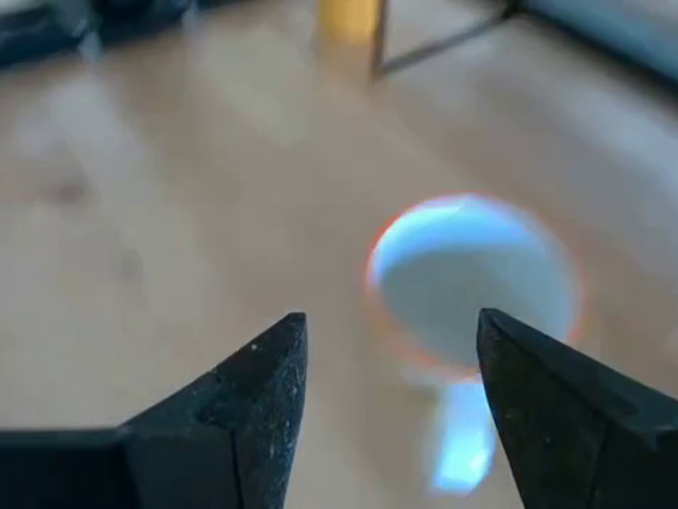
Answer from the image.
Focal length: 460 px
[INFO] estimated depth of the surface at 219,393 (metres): 0.066
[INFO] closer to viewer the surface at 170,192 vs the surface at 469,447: surface at 469,447
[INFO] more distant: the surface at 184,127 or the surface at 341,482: surface at 184,127
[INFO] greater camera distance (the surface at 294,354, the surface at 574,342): surface at 574,342
